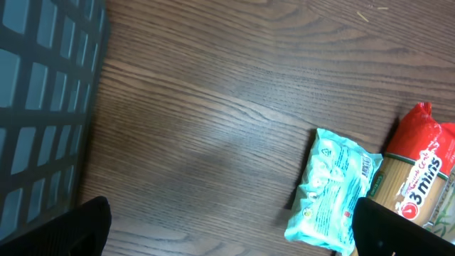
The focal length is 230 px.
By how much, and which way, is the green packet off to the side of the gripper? 4.9 inches to the right.
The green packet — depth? Approximately 9.8 inches.
